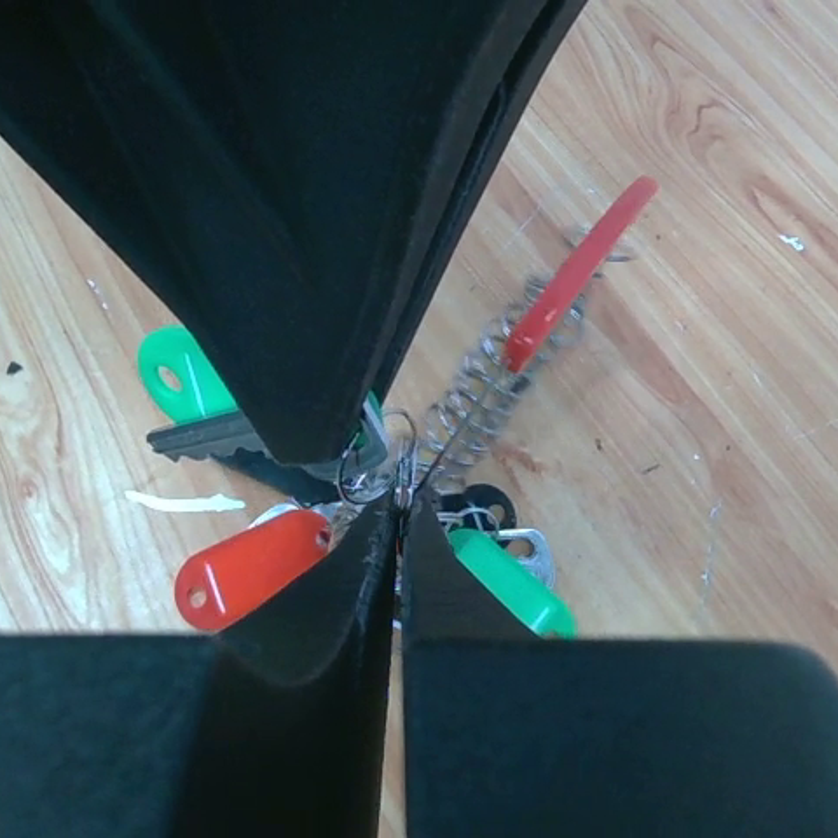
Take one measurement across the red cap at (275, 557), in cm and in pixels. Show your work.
True size ~ 4.4 cm
Edge pixels: (179, 607), (328, 531)
Apparent size = sqrt((328 - 179)**2 + (607 - 531)**2) = 167 px
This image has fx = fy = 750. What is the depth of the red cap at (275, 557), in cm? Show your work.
Distance = focal length * true size / apparent size = 750 * 4.4 / 167 = 19.8 cm
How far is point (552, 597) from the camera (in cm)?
21.1
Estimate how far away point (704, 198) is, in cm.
29.5
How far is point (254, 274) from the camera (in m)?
0.097
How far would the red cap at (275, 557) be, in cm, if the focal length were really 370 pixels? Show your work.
Distance = focal length * true size / apparent size = 370 * 4.4 / 167 = 9.7 cm
